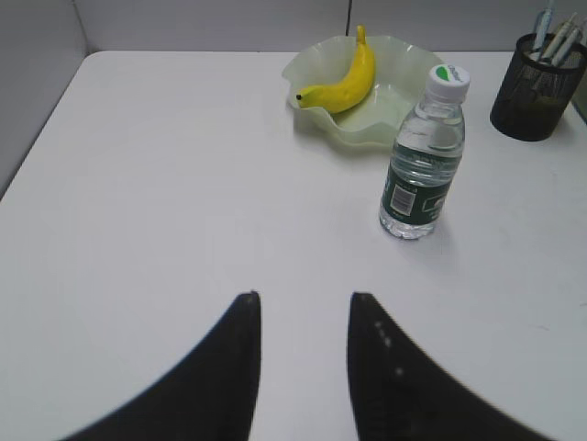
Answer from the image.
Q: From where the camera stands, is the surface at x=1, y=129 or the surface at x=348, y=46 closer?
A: the surface at x=1, y=129
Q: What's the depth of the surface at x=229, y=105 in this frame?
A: 60.9 centimetres
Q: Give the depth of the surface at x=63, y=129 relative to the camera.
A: 56.8 centimetres
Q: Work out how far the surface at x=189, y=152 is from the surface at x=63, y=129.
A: 16.7 centimetres
